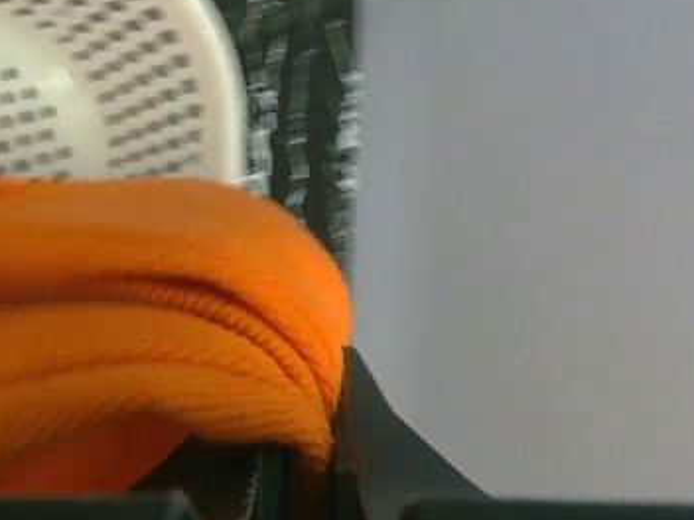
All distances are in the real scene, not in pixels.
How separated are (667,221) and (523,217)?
0.294 ft

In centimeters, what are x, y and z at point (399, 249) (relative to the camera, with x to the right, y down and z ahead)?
(3.7, -0.8, 55.8)

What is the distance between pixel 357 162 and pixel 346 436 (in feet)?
1.609

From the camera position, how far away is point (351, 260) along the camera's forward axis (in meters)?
0.562

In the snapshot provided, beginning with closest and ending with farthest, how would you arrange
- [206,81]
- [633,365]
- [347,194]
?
[206,81], [633,365], [347,194]

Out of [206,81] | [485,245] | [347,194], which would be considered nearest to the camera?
[206,81]

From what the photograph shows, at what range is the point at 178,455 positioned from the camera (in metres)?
0.091

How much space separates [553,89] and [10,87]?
33.7 cm

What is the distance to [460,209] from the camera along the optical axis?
1.766 feet

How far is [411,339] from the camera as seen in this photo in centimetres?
53.8

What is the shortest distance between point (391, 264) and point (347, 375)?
17.15 inches

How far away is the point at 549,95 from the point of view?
517mm

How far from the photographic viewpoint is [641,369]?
0.446 metres

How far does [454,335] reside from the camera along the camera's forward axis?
0.520 m

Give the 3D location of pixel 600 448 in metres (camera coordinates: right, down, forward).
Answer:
(0.146, 0.109, 0.450)

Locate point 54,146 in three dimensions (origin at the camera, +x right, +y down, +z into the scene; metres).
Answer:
(-0.141, -0.054, 0.365)

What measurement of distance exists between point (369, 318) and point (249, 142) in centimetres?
15.7

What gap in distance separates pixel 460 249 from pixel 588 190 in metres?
0.093

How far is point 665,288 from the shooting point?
448 mm

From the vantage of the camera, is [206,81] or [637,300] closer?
[206,81]

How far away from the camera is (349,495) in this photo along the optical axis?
0.080 m

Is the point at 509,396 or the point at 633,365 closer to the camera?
the point at 633,365
